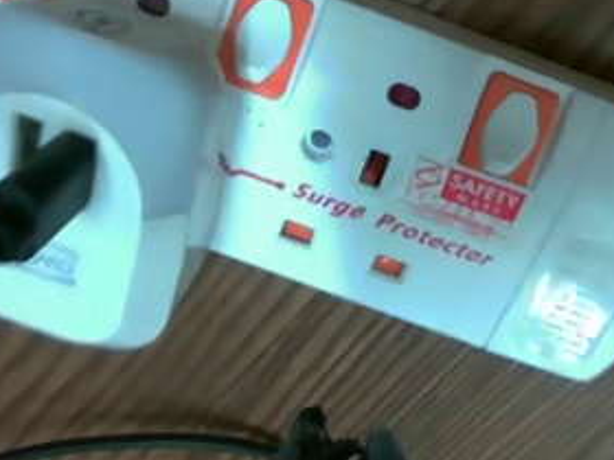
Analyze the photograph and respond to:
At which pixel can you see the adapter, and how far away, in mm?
[174, 86], 123 mm

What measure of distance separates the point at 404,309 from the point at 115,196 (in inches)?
2.91

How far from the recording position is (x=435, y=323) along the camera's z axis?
0.550 feet

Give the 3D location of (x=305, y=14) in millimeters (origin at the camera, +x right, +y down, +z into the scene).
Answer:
(0, -44, 143)

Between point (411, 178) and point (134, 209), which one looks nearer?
point (134, 209)

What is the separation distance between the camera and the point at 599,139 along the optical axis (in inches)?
5.56

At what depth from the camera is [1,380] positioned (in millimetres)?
239

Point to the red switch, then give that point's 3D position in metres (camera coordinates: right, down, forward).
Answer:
[262, 38], at (-0.009, -0.039, 0.144)

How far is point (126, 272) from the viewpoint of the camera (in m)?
0.136

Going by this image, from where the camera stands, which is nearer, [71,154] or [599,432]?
[71,154]

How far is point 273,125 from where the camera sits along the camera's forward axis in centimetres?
14.9

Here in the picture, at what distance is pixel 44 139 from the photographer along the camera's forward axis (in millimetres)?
125

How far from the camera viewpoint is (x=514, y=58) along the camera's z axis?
14.5 cm

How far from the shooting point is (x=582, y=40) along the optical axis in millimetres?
154

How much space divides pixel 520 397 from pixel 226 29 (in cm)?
13.3

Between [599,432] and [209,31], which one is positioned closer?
[209,31]

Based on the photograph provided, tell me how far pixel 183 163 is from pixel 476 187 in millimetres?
61

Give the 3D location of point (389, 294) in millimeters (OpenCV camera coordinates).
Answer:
(20, 15, 166)

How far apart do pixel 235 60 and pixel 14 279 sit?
6.1cm
